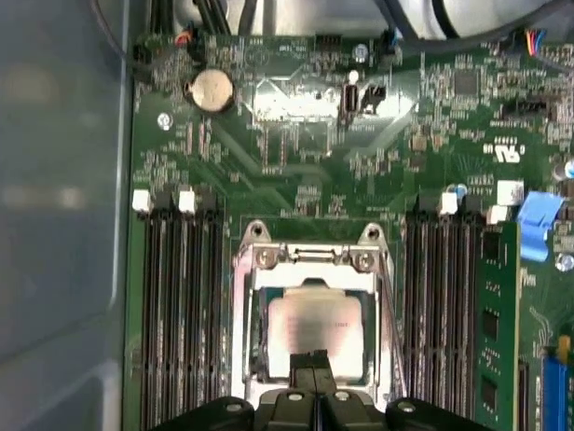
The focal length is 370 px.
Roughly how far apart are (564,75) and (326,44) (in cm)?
11.7

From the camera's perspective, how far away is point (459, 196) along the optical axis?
0.170m

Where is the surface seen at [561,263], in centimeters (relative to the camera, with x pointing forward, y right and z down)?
(17.4, 13.1, 2.3)

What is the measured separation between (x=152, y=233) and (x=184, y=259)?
1.9cm

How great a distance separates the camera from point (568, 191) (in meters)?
0.172

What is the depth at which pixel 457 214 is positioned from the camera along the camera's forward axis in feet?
0.550

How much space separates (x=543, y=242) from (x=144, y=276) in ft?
0.619

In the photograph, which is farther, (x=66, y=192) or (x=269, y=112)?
(x=269, y=112)

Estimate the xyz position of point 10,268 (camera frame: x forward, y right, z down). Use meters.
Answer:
(0.109, -0.082, 0.016)

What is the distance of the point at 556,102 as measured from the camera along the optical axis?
17.8cm

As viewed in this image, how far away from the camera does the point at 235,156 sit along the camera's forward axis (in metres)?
0.180

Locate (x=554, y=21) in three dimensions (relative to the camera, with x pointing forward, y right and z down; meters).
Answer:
(0.191, 0.140, -0.101)

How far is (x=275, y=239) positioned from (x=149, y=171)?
2.74 inches

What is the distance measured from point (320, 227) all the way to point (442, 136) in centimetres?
7.4

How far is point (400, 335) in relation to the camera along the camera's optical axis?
0.568ft

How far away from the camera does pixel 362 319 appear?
170 millimetres

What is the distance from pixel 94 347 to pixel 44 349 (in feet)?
0.109

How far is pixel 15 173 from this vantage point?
0.111 metres

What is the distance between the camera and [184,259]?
17.5 cm

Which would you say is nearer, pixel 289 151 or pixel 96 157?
pixel 96 157

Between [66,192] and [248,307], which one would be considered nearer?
[66,192]
